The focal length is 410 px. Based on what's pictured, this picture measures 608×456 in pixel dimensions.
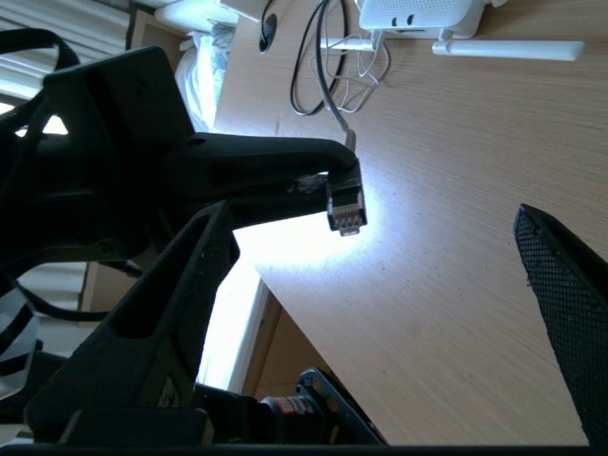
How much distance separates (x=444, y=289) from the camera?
372 millimetres

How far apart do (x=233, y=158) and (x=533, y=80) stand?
271mm

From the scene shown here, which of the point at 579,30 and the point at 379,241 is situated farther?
the point at 379,241

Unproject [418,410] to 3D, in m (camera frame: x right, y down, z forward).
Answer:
(0.111, 0.176, 0.385)

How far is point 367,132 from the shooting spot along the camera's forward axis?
0.509 metres

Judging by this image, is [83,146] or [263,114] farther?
[263,114]

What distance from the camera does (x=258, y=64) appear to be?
0.896 metres

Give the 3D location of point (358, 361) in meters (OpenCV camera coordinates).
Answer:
(0.065, 0.158, 0.477)

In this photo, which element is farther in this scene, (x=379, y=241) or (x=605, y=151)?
(x=379, y=241)

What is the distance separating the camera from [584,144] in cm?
27.1

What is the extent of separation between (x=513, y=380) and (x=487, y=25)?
309 millimetres

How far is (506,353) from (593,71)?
218mm

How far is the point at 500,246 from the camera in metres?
0.324

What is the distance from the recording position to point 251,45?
956 millimetres

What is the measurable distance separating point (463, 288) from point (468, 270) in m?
0.017

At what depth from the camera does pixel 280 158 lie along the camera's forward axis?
16.7 cm

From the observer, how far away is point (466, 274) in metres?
0.351

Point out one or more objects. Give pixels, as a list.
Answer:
- router [418, 14]
